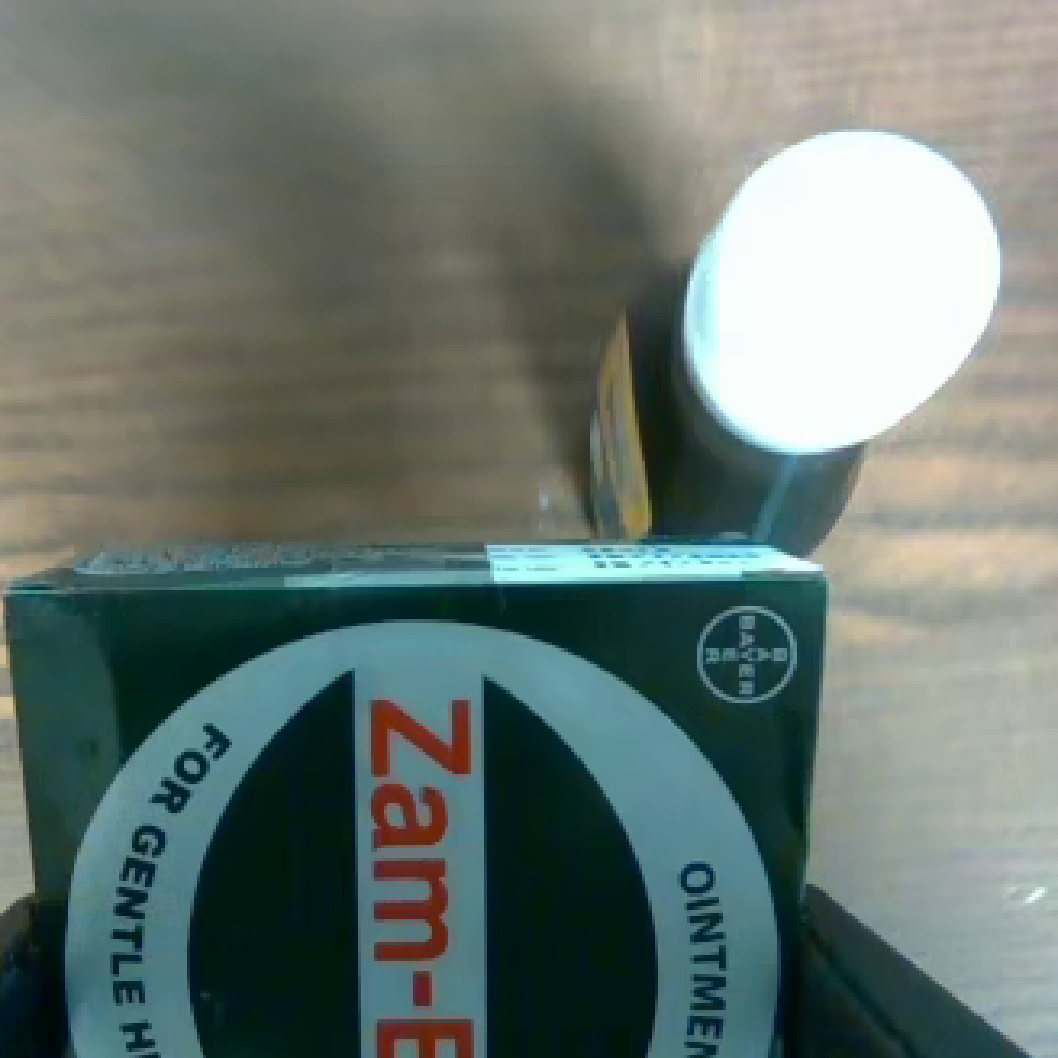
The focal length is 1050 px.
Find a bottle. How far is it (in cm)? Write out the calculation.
Location: (782, 349)
Edge pixels: (681, 273), (880, 433)
Span in the image = sqrt((880 - 681)**2 + (433 - 273)**2) = 255 px
Real span ~ 2.8 cm
Depth = focal length * real span / span in the image = 1050 * 2.8 / 255 = 11.5 cm
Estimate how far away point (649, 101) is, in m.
0.23
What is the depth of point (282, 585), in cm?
7.6
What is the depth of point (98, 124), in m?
0.24
